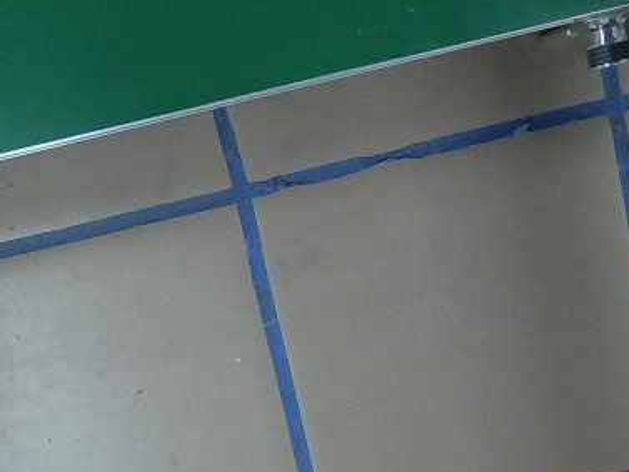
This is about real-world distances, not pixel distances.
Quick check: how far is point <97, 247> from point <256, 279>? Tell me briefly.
The distance separating point <97, 247> and point <256, 279> is roughly 10.3 cm.
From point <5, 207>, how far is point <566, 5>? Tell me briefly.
Going straight from point <5, 207> to point <566, 5> covers 34.6 cm.
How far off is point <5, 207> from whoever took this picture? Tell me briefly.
The z-distance from the camera to point <5, 207> is 47.7 cm.
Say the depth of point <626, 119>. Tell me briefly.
Point <626, 119> lies at roughly 50.7 cm from the camera.
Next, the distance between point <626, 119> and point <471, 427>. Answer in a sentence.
A string stretched from point <626, 119> to point <471, 427> would measure 21.9 cm.
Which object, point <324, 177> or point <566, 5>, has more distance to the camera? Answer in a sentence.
Checking point <324, 177> against point <566, 5>, the farther from the camera turns out to be point <324, 177>.
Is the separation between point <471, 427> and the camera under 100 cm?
yep
